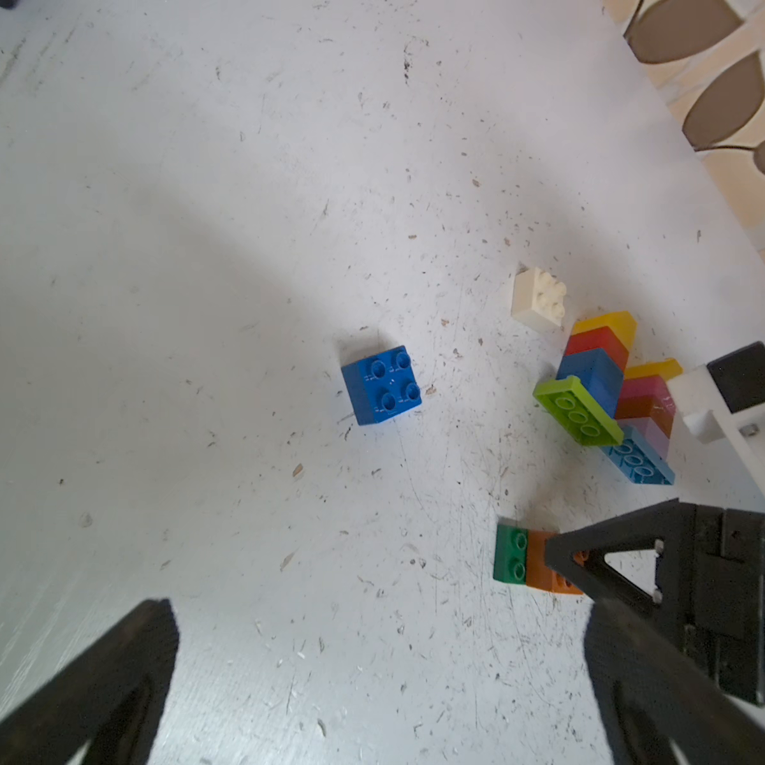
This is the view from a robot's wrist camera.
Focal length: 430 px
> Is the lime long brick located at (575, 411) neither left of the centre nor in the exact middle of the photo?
yes
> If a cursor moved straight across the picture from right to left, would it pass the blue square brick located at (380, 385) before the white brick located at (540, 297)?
no
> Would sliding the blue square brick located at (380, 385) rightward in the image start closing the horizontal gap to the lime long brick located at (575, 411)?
yes
